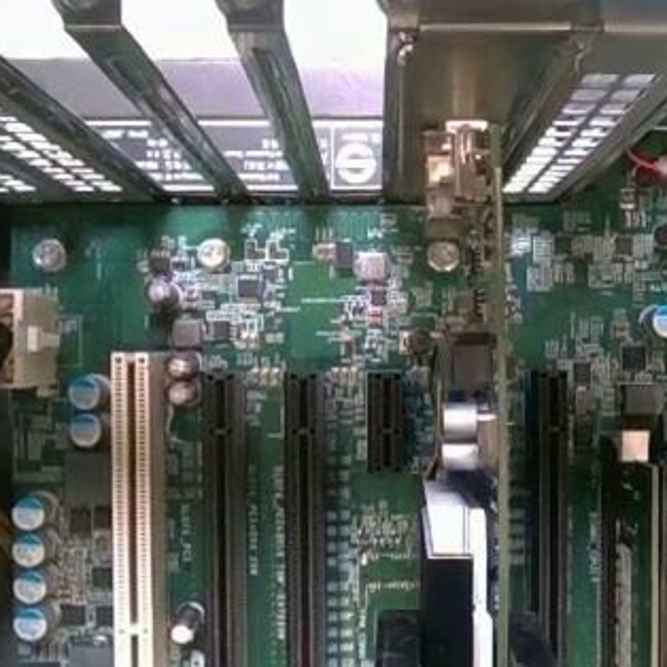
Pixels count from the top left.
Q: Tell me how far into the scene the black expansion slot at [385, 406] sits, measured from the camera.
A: About 21.0 centimetres.
